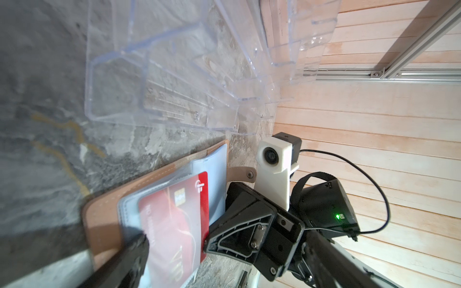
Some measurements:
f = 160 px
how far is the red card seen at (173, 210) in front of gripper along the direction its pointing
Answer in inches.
About 0.9 inches along the axis.
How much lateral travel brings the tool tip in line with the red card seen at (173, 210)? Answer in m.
Estimate: 0.038 metres left.
